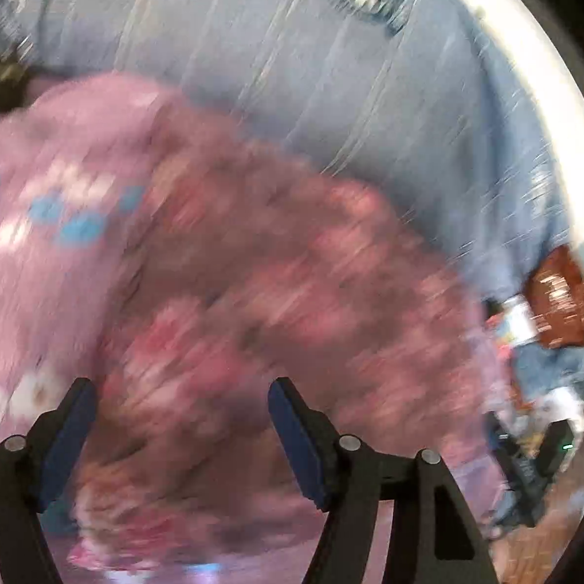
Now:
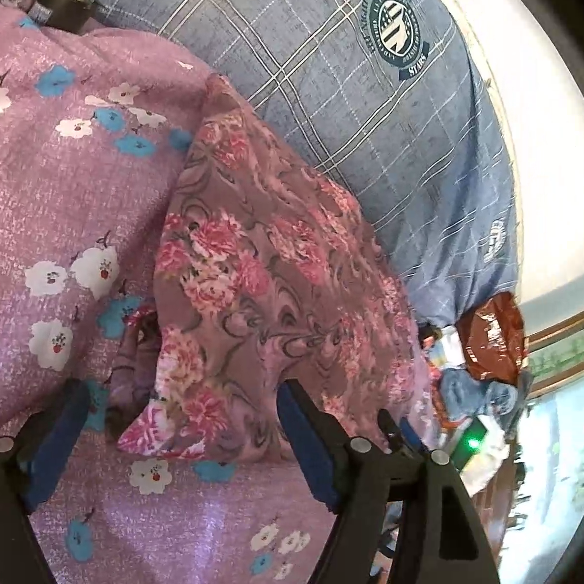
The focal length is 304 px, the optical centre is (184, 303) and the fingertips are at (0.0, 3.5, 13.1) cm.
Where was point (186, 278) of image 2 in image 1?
[117, 407]
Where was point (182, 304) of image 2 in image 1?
[111, 436]
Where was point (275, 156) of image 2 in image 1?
[258, 181]
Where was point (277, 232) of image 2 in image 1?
[252, 295]
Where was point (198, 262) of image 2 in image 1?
[130, 384]
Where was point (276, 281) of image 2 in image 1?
[260, 358]
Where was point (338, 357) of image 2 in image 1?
[366, 413]
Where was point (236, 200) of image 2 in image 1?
[182, 283]
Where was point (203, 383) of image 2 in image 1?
[144, 507]
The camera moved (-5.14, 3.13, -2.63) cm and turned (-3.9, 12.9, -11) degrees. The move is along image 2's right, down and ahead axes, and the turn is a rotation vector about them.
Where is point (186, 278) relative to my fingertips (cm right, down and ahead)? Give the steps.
In image 1: (117, 407)
Lens distortion: small
With the camera's turn undone = (117, 407) rotated by (3.9, -12.9, 11) degrees = (24, 370)
Parallax in x = 24 - 186 = -162 px
Pixels from centre = 24 - 184 = -160 px
Depth = (focal length * move right - pixels from centre * move ahead) / parallax = (304 * (-5.14) - (-160) * (-2.63)) / (-162) = (-1562.56 - 420.8) / (-162) = -1983.36 / (-162) = 12.2 cm
Right of the camera = (x - centre x) * depth / focal length = (186 - 184) * 12.2 / 304 = 0.1 cm
Down from the camera = (y - centre y) * depth / focal length = (278 - 303) * 12.2 / 304 = -1.0 cm
From the fingertips = (right, down, depth) - fingertips = (0.1, -1.0, 12.2) - (0.0, 3.5, 13.1) = (0.1, -4.5, -0.9) cm
Would closing now pinch that exact spot? no
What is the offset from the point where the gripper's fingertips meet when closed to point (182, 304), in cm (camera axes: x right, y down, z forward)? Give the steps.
In image 1: (111, 436)
Lens distortion: large, but it has little effect on this depth
With the camera's turn undone = (111, 436) rotated by (3.9, -12.9, 11) degrees = (12, 399)
Parallax in x = 12 - 182 = -170 px
Pixels from centre = 12 - 184 = -172 px
Depth = (focal length * move right - pixels from centre * move ahead) / parallax = (304 * (-5.14) - (-172) * (-2.63)) / (-170) = (-1562.56 - 452.36) / (-170) = -2014.92 / (-170) = 11.9 cm
Right of the camera = (x - centre x) * depth / focal length = (182 - 184) * 11.9 / 304 = -0.1 cm
Down from the camera = (y - centre y) * depth / focal length = (304 - 303) * 11.9 / 304 = 0.0 cm
From the fingertips = (right, down, depth) - fingertips = (-0.1, 0.0, 11.9) - (0.0, 3.5, 13.1) = (-0.1, -3.5, -1.2) cm
Would closing now pinch that exact spot? no
